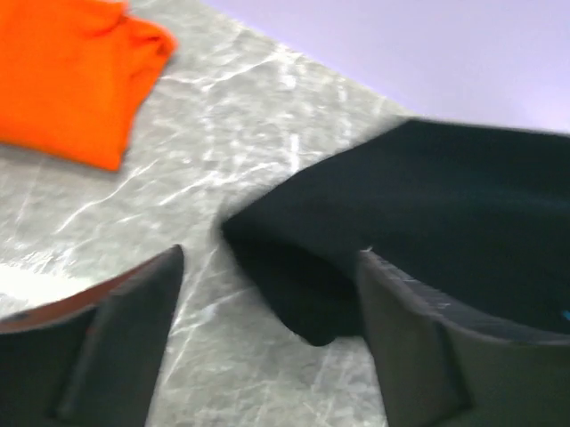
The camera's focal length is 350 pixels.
Q: which is deeper the point at [193, 405] or the point at [519, 407]
Answer in JSON.
A: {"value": "point at [193, 405]"}
Q: Does the camera see the point at [275, 85] at a greater distance than the point at [131, 211]? Answer in JSON.
A: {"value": true}
Q: Pick the farther one: the point at [157, 243] or the point at [493, 50]. Answer in JSON.
A: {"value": "point at [493, 50]"}
Q: What's the distance from my viewpoint to the point at [69, 71]? Answer in cm. Answer in JSON.
A: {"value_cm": 34.5}
